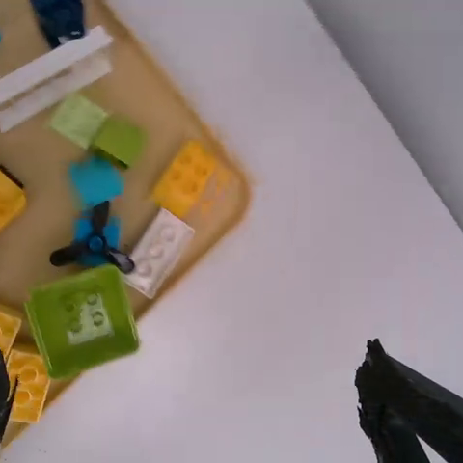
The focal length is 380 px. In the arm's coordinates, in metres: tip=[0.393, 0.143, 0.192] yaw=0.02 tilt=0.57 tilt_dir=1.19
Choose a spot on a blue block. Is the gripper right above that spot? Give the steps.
Blue block: at (96, 180)
Going straight down, the gripper lands at: (118, 299)
Gap right in the image ≈ -0.015 m
Gap up in the image ≈ 0.086 m
Image right, in the arm's axes = (cos(yaw), sin(yaw)) = (cos(0.02), sin(0.02)) = (1.000, 0.020)
Image up, in the arm's axes = (-sin(yaw), cos(yaw)) = (-0.020, 1.000)
Move = gap right × image right + gap up × image up = -0.015 × (1.000, 0.020) + 0.086 × (-0.020, 1.000) = (-0.017, 0.086) m
New position = tip + move = (0.393, 0.143) + (-0.017, 0.086) = (0.376, 0.229) m
Distance to move = √((-0.017)² + 0.086²) = 0.088 m
Lined up (within 0.02 m)? 0.088 ≥ 0.02, so no
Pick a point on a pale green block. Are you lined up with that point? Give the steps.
Pale green block: at (79, 118)
Going straight down, the gripper lands at: (118, 299)
Gap right in the image ≈ -0.029 m
Gap up in the image ≈ 0.133 m
Image right, in the arm's axes = (cos(yaw), sin(yaw)) = (cos(0.02), sin(0.02)) = (1.000, 0.020)
Image up, in the arm's axes = (-sin(yaw), cos(yaw)) = (-0.020, 1.000)
Move = gap right × image right + gap up × image up = -0.029 × (1.000, 0.020) + 0.133 × (-0.020, 1.000) = (-0.032, 0.132) m
New position = tip + move = (0.393, 0.143) + (-0.032, 0.132) = (0.361, 0.275) m
Distance to move = √((-0.032)² + 0.132²) = 0.136 m
Lined up (within 0.02 m)? 0.136 ≥ 0.02, so no
